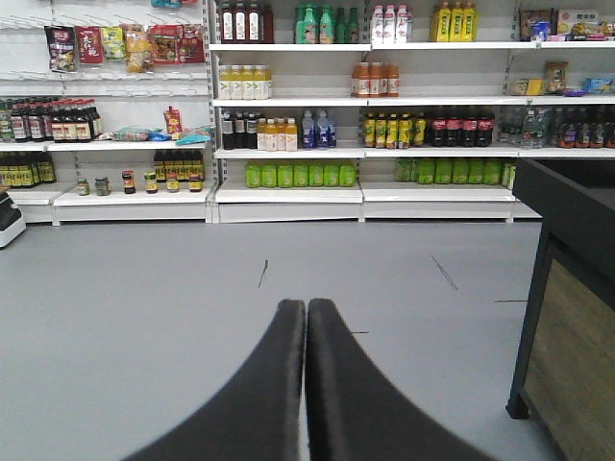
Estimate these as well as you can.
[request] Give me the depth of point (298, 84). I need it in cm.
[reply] 297.3
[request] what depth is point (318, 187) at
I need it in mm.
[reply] 2991
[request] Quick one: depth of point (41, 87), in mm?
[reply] 2978
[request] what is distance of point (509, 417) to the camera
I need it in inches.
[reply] 54.3
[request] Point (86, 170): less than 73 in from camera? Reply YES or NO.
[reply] NO
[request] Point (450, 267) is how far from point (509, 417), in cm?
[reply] 97.8
